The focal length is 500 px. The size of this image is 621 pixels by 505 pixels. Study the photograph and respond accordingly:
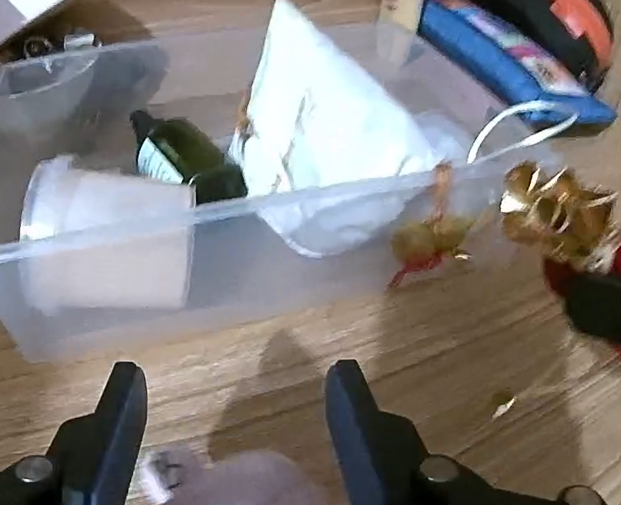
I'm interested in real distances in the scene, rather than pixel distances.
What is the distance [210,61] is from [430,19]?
22.5 cm

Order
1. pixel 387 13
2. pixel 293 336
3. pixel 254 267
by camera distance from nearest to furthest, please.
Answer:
pixel 254 267, pixel 293 336, pixel 387 13

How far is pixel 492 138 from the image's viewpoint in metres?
0.24

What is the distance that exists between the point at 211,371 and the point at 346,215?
3.35 inches

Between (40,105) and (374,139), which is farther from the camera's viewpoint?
(40,105)

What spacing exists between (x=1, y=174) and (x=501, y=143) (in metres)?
0.24

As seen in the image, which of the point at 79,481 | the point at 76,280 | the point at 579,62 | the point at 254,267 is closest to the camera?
the point at 79,481

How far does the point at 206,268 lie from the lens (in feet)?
0.59

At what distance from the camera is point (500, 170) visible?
200 millimetres

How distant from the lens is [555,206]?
137mm

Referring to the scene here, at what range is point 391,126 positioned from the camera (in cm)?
19.7

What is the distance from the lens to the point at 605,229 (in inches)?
5.16

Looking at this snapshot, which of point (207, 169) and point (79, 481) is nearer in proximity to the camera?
point (79, 481)

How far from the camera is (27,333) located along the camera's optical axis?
0.567 feet

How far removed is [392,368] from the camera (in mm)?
214

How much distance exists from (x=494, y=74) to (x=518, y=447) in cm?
27.3

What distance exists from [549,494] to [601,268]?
107 millimetres

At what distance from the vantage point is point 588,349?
235mm

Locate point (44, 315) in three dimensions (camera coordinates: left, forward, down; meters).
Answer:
(0.099, 0.168, 0.024)

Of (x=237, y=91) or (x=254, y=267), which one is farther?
(x=237, y=91)

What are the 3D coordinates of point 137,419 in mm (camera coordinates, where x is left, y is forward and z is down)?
(38, 103, 38)

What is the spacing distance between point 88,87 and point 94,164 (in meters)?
0.05

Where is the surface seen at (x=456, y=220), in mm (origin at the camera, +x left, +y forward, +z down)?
(-63, 209, -14)
